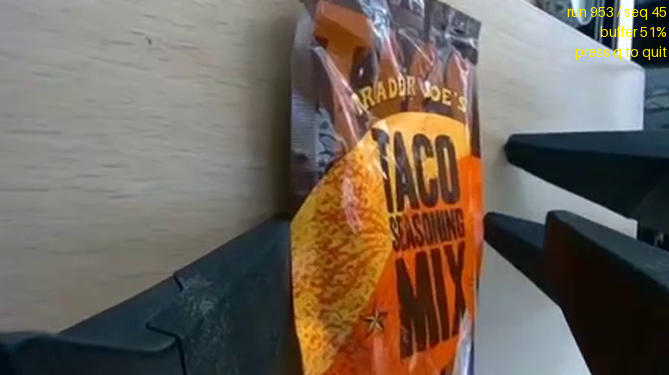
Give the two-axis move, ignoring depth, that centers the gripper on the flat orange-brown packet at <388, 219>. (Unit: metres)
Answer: left: 0.005 m / up: 0.000 m
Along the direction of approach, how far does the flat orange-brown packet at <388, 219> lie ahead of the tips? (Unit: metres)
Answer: 0.006 m
